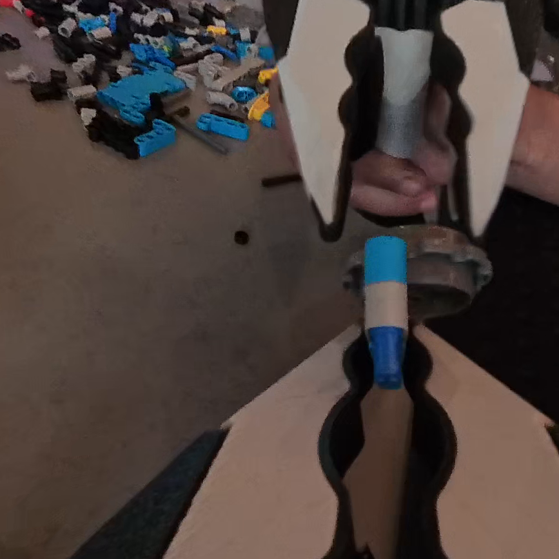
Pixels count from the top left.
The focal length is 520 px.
[request] Which has the larger distance to the camera, pixel (446, 320) or pixel (549, 482)?
(A) pixel (549, 482)
(B) pixel (446, 320)
[reply] B
[request] Which has the larger distance to the camera, pixel (215, 60) or pixel (424, 236)?
(A) pixel (424, 236)
(B) pixel (215, 60)
[reply] B
[request] Which has the larger distance to the camera, pixel (248, 93) or pixel (295, 480)?
(A) pixel (248, 93)
(B) pixel (295, 480)
[reply] A
[request] Please report the distance between the lens and pixel (12, 283).
(A) 0.27m
(B) 0.52m
(C) 0.14m
[reply] A
